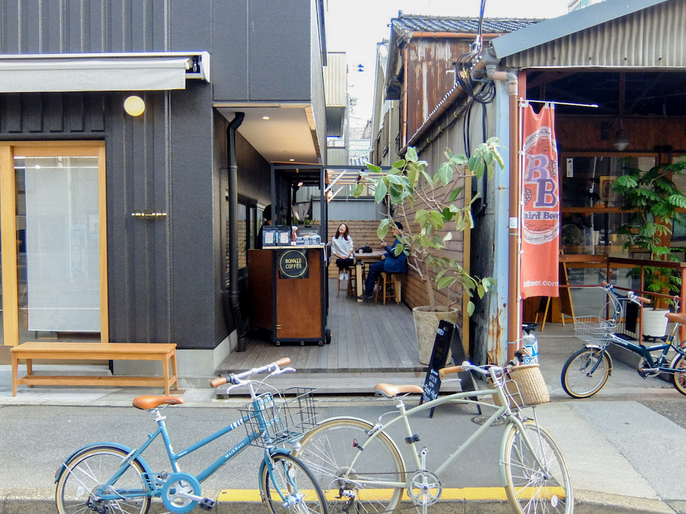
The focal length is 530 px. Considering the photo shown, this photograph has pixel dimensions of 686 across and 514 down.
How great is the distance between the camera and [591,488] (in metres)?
3.72

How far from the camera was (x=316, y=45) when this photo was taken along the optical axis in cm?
740

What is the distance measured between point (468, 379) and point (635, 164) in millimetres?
5515

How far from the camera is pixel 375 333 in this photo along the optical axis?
792 cm

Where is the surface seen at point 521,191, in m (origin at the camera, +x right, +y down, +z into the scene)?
(1.81, -0.67, 5.45)

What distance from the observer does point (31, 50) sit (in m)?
5.86

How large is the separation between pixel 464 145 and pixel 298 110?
6.88 ft

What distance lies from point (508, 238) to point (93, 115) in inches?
184

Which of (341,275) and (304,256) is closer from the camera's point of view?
(304,256)

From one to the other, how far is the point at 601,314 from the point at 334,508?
14.7 ft

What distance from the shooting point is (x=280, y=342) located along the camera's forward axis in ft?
23.1

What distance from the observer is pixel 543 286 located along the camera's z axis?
18.4ft

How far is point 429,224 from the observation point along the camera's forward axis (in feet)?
18.2

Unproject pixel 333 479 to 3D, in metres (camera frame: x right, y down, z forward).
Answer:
(-0.06, 1.36, 3.24)

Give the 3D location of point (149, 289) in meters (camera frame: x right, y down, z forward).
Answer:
(-2.16, 0.37, 5.90)

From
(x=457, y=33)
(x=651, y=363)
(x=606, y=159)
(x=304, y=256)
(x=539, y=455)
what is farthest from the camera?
(x=457, y=33)

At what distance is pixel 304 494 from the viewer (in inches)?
119

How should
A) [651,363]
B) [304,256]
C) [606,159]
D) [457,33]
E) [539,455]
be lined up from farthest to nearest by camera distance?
1. [457,33]
2. [606,159]
3. [304,256]
4. [651,363]
5. [539,455]

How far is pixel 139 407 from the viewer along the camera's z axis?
10.3 ft

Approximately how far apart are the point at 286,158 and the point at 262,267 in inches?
157

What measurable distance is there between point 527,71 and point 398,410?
400 centimetres

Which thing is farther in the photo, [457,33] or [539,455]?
[457,33]
